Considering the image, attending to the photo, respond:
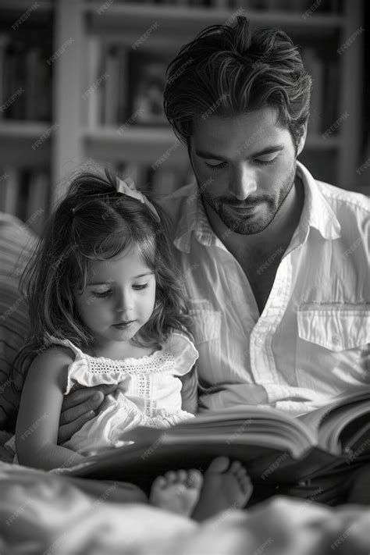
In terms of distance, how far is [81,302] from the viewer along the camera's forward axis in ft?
3.83

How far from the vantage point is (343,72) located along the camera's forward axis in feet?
8.64

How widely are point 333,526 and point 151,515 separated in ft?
0.57

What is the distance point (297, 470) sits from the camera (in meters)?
0.87

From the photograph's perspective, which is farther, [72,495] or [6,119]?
[6,119]

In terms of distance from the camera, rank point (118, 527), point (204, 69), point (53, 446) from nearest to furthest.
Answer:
point (118, 527) < point (53, 446) < point (204, 69)

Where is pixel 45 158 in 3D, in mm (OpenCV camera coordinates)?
(-600, -515, 2889)

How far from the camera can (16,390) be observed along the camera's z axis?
123 cm

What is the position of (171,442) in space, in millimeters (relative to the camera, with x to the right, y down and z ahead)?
(-16, 196, 797)

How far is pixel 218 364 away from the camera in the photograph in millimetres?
1324

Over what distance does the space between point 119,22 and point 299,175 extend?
1.60 metres

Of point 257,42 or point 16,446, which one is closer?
point 16,446

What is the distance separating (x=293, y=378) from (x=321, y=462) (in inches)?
19.1

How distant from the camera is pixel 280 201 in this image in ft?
4.22

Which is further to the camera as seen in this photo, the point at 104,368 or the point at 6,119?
the point at 6,119

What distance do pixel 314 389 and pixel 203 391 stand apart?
221 mm

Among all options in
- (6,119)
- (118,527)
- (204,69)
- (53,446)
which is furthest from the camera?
(6,119)

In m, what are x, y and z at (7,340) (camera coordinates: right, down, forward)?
(-0.35, 0.12, 1.31)

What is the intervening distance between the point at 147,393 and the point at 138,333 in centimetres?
13

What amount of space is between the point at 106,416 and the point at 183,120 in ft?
1.92

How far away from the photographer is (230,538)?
599mm

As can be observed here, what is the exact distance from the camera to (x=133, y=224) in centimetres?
119

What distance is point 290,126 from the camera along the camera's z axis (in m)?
1.26
